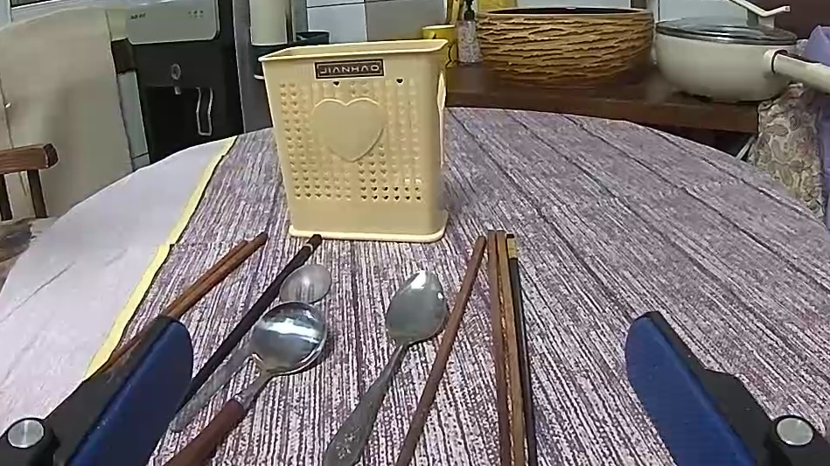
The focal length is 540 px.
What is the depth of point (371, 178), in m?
0.423
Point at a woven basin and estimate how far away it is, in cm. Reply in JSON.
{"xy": [538, 43], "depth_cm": 94.3}
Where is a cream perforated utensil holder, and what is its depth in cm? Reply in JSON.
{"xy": [359, 114], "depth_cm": 40.2}
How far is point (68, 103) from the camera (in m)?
1.002
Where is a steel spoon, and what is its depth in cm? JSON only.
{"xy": [416, 311], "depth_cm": 31.5}
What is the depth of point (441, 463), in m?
0.214
